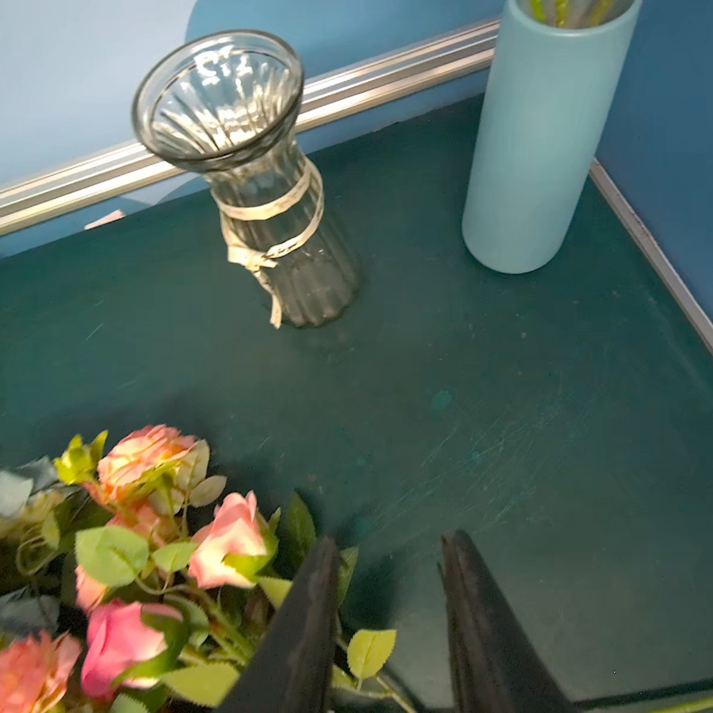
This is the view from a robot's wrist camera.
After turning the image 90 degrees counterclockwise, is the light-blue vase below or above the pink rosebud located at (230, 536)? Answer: above
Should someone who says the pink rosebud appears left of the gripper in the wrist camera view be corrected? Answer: no
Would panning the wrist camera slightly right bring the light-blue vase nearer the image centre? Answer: yes
